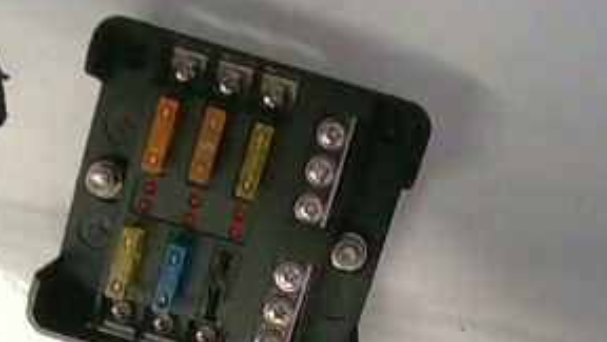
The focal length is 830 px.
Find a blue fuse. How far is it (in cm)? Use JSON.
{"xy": [178, 258], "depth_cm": 21.6}
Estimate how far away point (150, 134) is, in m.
0.21
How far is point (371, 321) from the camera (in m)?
0.25
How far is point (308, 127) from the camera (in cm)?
21.4
